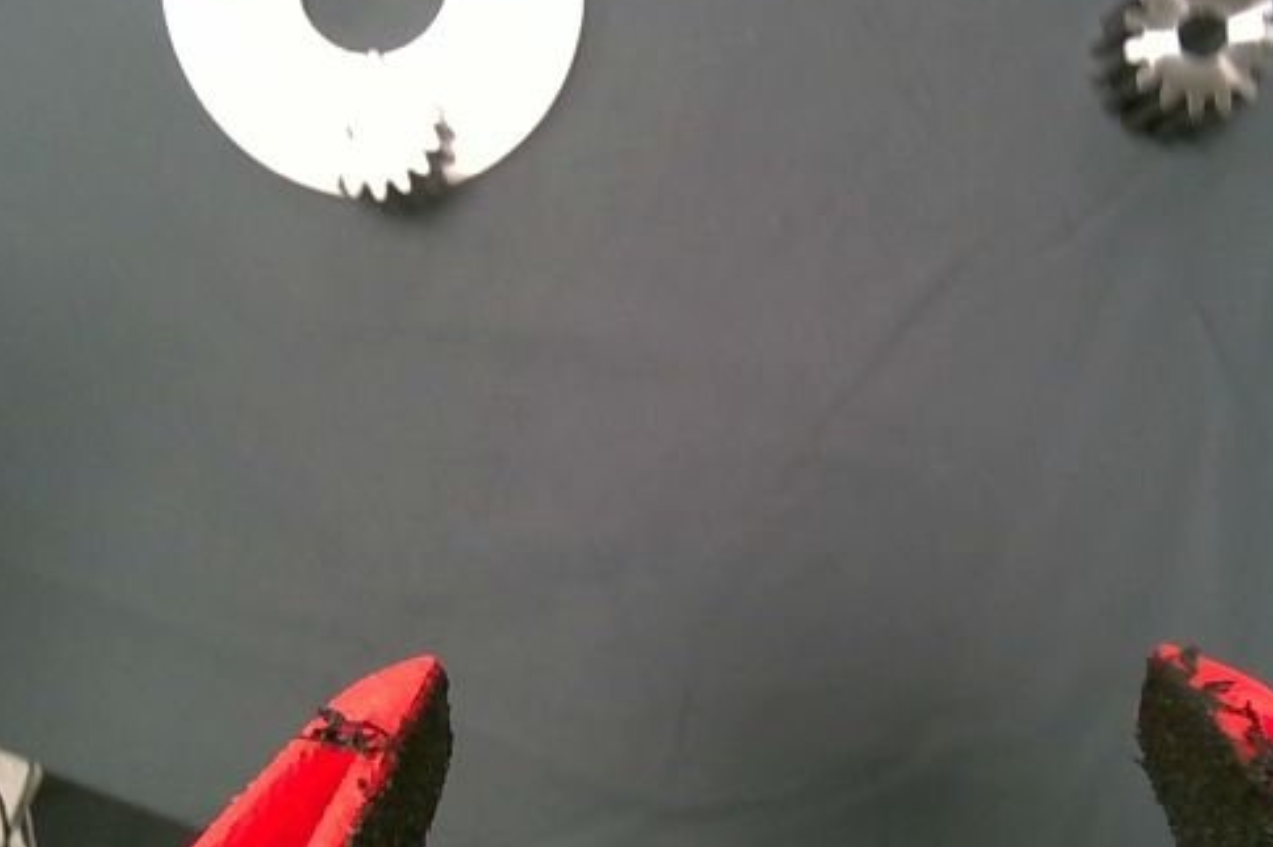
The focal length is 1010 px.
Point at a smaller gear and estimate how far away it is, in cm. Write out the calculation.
Position in the image: (1187, 46)
Opposite edges: (1114, 14), (1257, 85)
Size in the image = sqrt((1257 - 1114)^2 + (85 - 14)^2) = 160 px
Physical size ≈ 5.3 cm
Distance = focal length * physical size / size in the image = 1010 * 5.3 / 160 = 33.5 cm
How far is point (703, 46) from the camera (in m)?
0.345
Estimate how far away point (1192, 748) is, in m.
0.085
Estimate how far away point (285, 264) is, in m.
0.340
